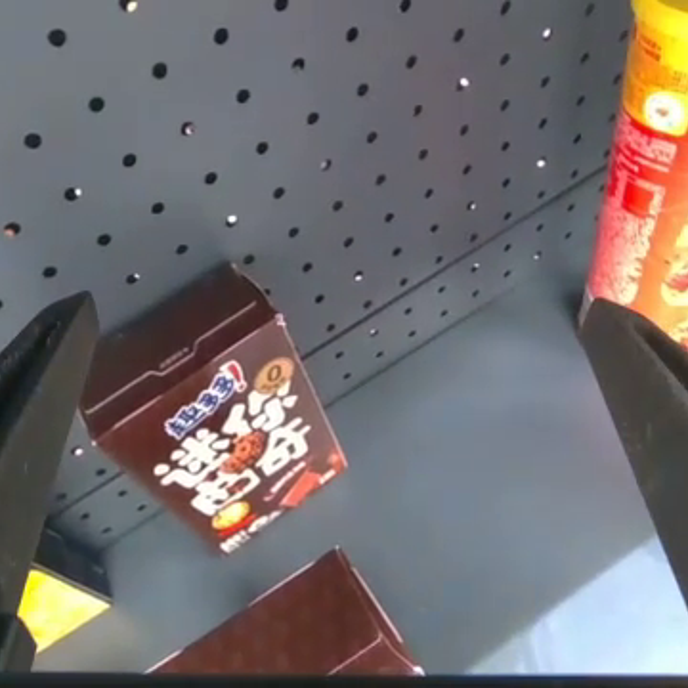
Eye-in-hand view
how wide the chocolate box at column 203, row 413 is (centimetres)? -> 8.9 centimetres
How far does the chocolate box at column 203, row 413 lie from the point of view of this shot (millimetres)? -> 273 millimetres
